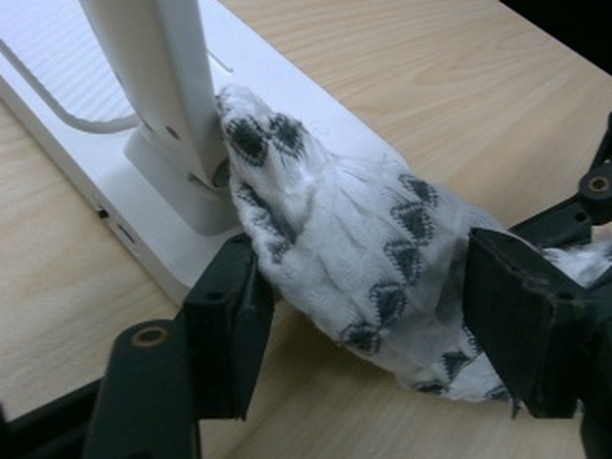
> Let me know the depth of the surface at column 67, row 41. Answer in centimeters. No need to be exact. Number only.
17
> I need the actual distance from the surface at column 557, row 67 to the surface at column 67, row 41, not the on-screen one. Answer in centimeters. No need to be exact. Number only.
40
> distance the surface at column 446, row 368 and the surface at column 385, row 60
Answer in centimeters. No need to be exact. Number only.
23
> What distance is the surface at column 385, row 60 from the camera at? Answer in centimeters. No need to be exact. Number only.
28
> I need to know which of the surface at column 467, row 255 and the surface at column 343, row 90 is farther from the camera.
surface at column 343, row 90
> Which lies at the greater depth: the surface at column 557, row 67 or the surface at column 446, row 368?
surface at column 557, row 67
